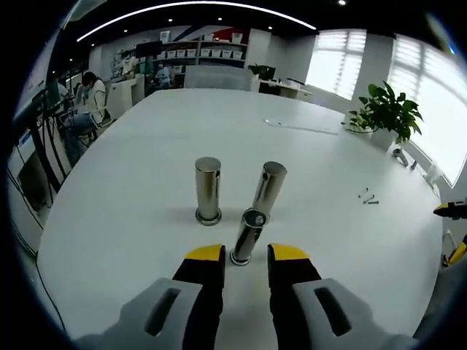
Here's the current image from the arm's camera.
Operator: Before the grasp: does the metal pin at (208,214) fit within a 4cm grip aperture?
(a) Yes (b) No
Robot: a
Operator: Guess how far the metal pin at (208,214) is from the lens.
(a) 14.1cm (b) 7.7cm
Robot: a
